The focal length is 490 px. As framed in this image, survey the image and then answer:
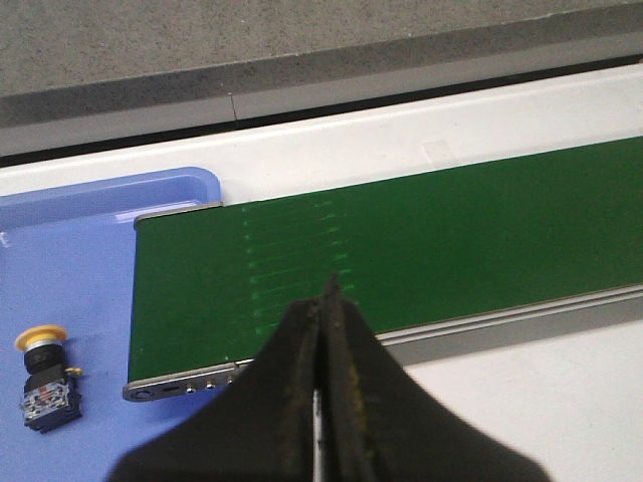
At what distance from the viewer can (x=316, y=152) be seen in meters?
0.579

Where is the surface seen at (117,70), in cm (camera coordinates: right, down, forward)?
(-22.0, -15.8, 53.2)

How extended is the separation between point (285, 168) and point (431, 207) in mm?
197

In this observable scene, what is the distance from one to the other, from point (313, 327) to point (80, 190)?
18.72 inches

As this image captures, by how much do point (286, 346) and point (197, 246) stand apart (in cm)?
34.1

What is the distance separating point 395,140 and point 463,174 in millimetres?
146

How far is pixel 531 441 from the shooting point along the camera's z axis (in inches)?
14.70

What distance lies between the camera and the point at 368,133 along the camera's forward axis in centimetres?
59.5

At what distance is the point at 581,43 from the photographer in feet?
2.034

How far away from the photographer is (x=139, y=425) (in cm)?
39.2

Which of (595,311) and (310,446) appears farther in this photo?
(595,311)

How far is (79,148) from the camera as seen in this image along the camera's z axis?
23.28 inches

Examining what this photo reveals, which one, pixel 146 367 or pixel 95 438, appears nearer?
pixel 146 367

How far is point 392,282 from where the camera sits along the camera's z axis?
38.9cm

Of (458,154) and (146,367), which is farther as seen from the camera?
(458,154)

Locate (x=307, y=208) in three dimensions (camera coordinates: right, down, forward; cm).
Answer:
(-1.3, -0.9, 43.9)

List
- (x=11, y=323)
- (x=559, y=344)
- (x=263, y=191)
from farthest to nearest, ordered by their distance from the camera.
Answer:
1. (x=263, y=191)
2. (x=11, y=323)
3. (x=559, y=344)

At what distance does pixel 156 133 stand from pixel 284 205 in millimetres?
246

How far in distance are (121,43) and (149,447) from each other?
0.591m

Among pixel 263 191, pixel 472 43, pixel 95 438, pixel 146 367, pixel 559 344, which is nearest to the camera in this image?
pixel 146 367

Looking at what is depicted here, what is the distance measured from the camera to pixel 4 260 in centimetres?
49.4

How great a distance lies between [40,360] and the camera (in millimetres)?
398

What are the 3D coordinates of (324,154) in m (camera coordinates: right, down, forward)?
(0.002, -0.076, 0.576)
